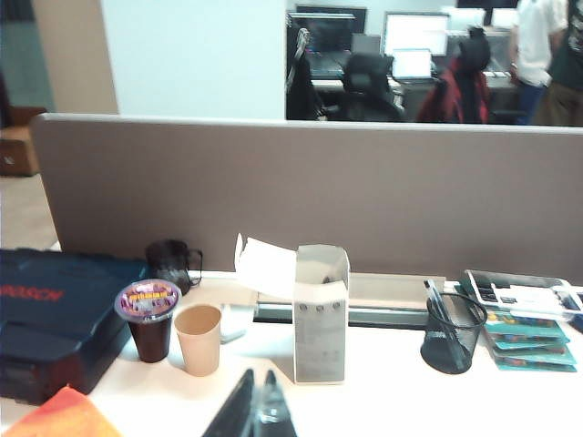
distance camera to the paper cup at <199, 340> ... 0.610 meters
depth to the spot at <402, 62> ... 3.679 meters
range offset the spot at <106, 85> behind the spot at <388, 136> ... 1.180 meters
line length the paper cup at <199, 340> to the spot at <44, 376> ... 0.212 meters
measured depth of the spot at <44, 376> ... 0.573 meters
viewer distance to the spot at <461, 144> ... 0.711 meters
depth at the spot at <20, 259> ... 0.791 meters
